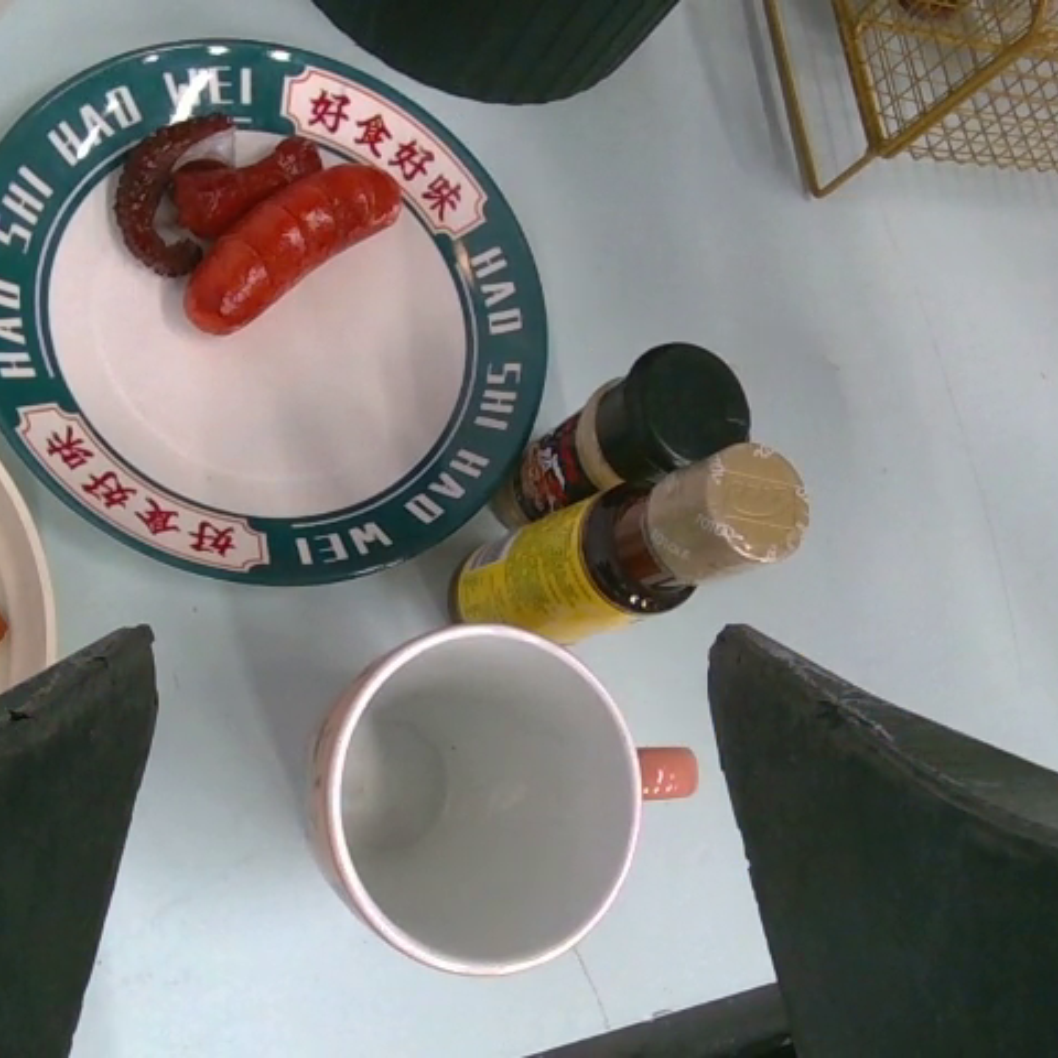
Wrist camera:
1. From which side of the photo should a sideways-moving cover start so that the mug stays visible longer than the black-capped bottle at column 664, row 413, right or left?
right
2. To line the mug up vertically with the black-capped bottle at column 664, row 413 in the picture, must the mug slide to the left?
no
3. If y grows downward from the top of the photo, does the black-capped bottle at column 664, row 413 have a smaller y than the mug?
yes
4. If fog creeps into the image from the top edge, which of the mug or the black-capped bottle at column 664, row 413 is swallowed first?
the black-capped bottle
